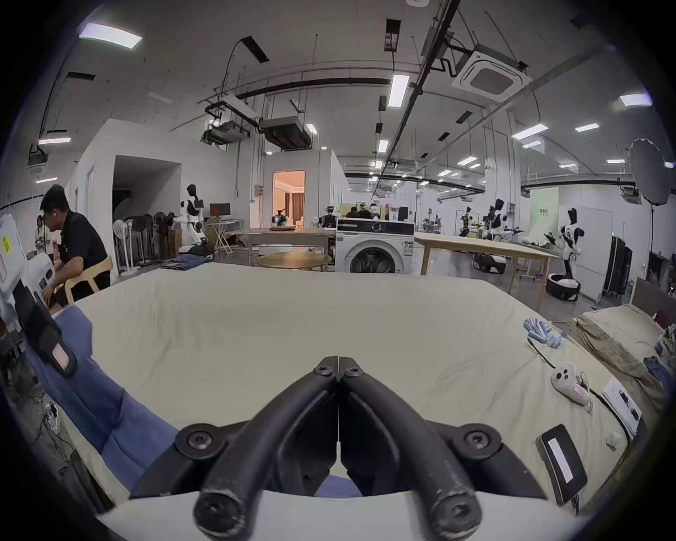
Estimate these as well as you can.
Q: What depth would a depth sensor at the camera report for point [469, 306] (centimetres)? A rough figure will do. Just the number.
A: 64
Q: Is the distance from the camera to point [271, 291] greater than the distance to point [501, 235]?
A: no
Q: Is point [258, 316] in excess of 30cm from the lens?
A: yes
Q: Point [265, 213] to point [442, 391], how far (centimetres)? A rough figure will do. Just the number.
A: 691
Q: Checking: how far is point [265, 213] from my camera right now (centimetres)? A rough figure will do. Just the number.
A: 631
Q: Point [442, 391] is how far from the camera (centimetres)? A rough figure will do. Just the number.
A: 29
